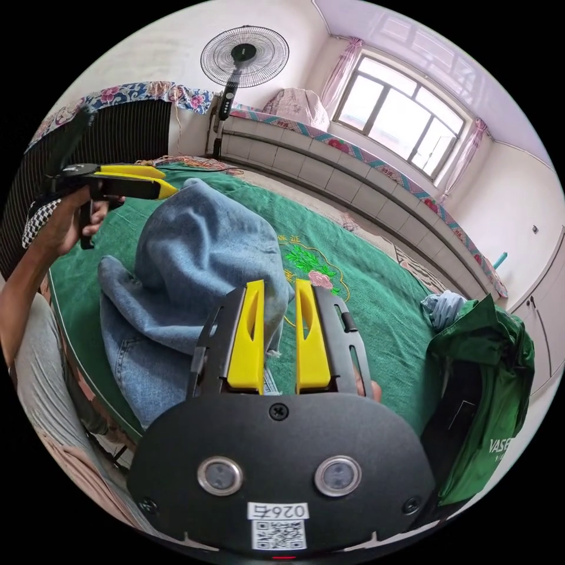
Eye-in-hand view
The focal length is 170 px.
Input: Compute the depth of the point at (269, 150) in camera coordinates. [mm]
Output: 1104 mm
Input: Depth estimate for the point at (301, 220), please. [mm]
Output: 574 mm
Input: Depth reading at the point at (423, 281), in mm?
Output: 666 mm
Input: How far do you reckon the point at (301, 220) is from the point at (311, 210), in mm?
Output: 115 mm
